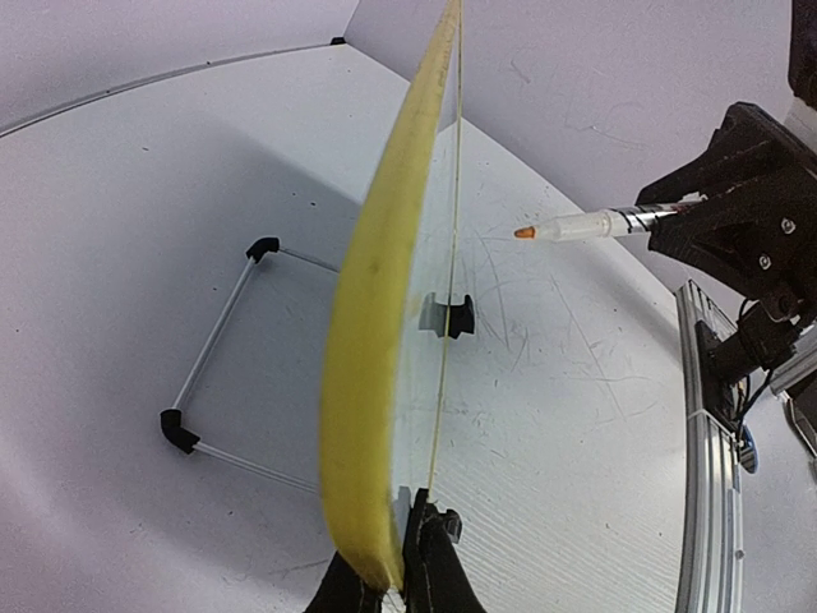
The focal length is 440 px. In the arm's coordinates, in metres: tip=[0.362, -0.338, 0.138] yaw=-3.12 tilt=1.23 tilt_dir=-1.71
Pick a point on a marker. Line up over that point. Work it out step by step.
Marker: at (610, 222)
Spot straight below the gripper: (284, 571)
Gap right in the image ≈ 0.060 m
Gap up in the image ≈ 0.089 m
Image right, in the arm's axes = (cos(yaw), sin(yaw)) = (cos(-3.12), sin(-3.12)) = (-1.000, -0.022)
Image up, in the arm's axes = (-sin(yaw), cos(yaw)) = (0.022, -1.000)
Move = gap right · image right + gap up · image up = 0.060 · (-1.000, -0.022) + 0.089 · (0.022, -1.000) = (-0.058, -0.090) m
Goal = tip + move = (0.362, -0.338) + (-0.058, -0.090) = (0.304, -0.428) m
Length of the move = √((-0.058)² + (-0.090)²) = 0.107 m
Lined up already (within 0.02 m)? 0.107 ≥ 0.02, so no
